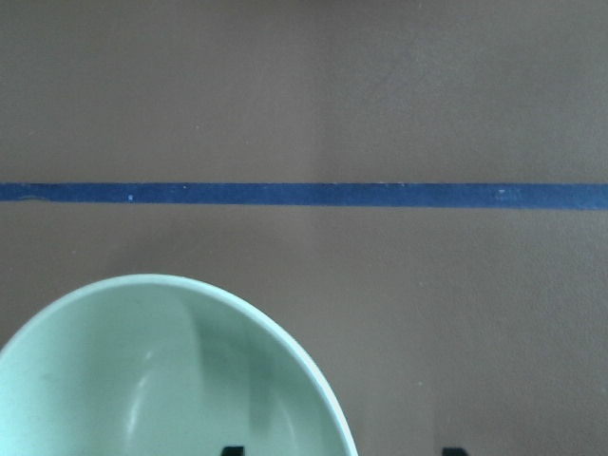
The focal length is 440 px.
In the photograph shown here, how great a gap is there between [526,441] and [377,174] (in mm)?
114

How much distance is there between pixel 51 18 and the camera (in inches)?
9.31

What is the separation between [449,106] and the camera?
0.182 m

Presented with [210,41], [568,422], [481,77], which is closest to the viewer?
[568,422]

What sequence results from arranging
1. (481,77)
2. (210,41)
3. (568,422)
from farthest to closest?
(210,41) → (481,77) → (568,422)

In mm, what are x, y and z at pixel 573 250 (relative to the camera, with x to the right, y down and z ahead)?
(100, 9, 164)

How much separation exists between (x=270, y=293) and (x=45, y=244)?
117mm

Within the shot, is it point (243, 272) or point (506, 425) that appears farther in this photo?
point (243, 272)

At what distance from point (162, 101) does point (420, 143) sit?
0.123m

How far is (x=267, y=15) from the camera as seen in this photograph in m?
0.208

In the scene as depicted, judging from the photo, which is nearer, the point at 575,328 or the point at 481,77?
the point at 575,328

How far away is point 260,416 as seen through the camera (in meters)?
0.176

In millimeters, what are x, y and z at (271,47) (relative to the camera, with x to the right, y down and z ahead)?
(-16, -84, 205)

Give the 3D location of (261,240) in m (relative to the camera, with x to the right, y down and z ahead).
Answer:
(-0.019, 0.006, 0.190)

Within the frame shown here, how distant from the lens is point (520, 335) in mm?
163

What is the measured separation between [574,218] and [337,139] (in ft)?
0.319

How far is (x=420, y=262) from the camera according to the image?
0.573 feet

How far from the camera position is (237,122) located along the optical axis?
0.202m

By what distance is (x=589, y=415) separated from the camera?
0.154 m

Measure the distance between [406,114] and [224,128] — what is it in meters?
0.082

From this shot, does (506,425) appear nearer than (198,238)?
Yes

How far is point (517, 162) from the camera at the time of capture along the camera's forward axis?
0.567 ft

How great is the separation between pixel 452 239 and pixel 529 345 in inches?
1.86
